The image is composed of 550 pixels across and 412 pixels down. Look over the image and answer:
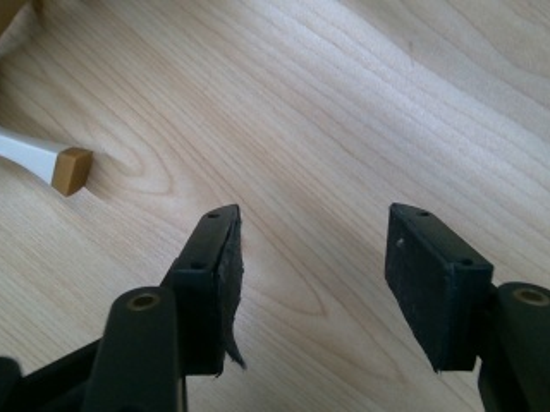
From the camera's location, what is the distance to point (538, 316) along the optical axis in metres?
0.061

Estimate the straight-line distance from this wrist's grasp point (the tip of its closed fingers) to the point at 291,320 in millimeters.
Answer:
48

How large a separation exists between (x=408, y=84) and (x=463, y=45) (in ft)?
0.087

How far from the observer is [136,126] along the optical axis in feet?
0.485

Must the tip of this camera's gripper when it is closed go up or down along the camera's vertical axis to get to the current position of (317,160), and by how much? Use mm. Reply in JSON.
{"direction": "up", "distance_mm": 26}

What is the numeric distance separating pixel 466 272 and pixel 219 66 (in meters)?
0.118

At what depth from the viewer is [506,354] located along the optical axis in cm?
6.0

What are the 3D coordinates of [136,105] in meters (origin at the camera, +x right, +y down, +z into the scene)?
(-0.054, -0.040, 0.148)

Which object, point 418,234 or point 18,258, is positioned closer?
point 418,234

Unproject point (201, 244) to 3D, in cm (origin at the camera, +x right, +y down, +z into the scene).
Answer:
(-1.6, 0.9, 8.3)

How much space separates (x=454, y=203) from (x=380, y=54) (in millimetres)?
65

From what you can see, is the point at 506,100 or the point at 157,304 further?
the point at 506,100

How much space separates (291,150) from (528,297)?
96 mm

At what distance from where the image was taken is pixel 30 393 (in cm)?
5.7

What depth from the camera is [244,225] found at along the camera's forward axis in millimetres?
145

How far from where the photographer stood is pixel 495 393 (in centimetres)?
6.4

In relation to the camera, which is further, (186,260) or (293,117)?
(293,117)

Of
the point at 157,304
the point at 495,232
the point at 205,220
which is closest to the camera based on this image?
the point at 157,304

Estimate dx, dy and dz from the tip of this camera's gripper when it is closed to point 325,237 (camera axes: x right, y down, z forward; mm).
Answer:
(8, 4, 32)

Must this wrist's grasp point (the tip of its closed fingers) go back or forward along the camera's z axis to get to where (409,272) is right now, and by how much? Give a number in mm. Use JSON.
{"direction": "back", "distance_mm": 26}

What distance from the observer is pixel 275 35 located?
0.146 metres

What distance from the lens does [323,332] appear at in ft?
0.470

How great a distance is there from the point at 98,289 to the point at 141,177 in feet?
0.155

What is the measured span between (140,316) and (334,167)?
0.321 feet

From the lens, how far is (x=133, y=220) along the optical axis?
147mm

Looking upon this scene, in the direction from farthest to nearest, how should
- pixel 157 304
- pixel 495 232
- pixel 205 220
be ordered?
pixel 495 232 > pixel 205 220 > pixel 157 304

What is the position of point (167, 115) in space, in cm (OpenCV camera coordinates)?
(-4.2, -3.5, 14.7)
